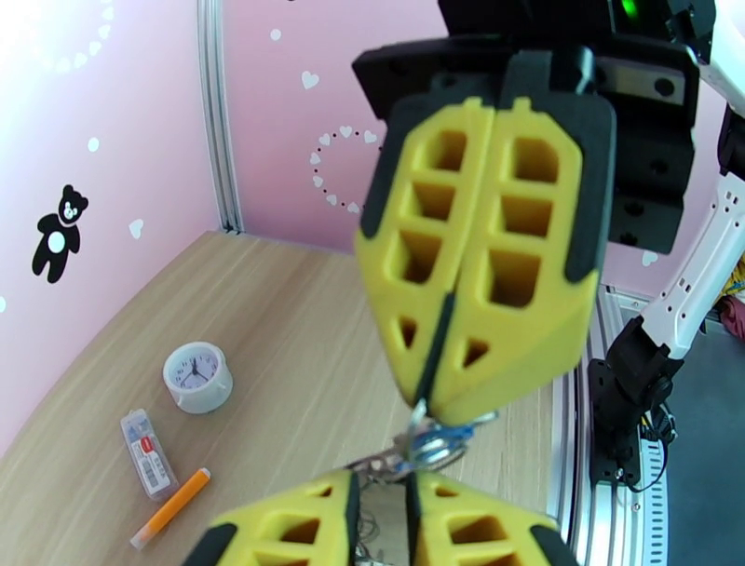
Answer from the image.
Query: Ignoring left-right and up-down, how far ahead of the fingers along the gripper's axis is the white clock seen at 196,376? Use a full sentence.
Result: In the gripper's forward direction, the gap from the tips to the white clock seen at 196,376 measures 283 mm.
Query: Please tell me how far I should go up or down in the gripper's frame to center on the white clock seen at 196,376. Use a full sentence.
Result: For the arm to point straight at the white clock seen at 196,376, its up/down shift in the gripper frame is 211 mm down.
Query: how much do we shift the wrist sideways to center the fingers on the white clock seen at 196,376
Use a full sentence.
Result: To be in line with the white clock seen at 196,376, the fingertips should slide 231 mm left.
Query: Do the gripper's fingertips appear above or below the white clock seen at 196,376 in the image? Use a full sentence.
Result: In the image, the gripper's fingertips are below the white clock seen at 196,376.
